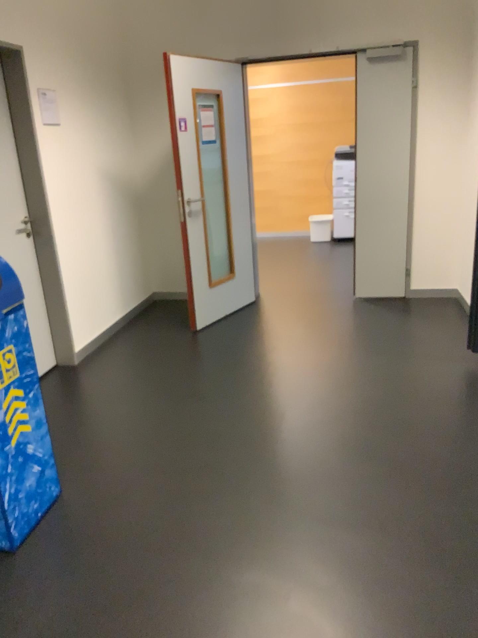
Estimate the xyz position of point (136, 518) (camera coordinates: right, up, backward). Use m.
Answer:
(-0.40, -0.82, -2.11)

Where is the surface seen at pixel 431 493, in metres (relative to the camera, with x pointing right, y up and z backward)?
(0.77, -0.72, -2.12)

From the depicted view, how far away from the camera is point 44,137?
11.0 feet

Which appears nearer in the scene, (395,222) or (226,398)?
(226,398)

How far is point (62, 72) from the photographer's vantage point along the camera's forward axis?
355 cm

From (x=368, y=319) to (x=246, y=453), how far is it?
205cm

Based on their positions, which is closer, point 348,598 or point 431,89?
point 348,598

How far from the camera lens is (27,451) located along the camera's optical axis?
203 centimetres

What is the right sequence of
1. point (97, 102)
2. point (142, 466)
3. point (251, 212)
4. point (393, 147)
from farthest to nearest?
point (251, 212) → point (393, 147) → point (97, 102) → point (142, 466)

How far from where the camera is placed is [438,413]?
2.69 meters

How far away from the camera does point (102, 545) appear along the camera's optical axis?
6.50 feet

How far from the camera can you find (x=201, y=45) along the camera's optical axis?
445cm

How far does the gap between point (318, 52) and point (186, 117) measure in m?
1.26

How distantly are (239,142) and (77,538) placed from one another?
338 centimetres

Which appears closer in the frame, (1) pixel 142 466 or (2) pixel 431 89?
(1) pixel 142 466

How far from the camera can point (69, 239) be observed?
364cm

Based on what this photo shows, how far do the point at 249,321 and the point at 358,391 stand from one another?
1509 mm

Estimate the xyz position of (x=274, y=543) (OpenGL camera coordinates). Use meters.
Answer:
(0.13, -0.83, -1.93)

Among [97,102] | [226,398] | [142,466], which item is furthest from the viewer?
[97,102]

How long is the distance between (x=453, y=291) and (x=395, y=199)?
951mm

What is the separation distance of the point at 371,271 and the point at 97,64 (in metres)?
2.79

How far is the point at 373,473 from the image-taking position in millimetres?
2273

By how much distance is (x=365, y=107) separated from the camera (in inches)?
169
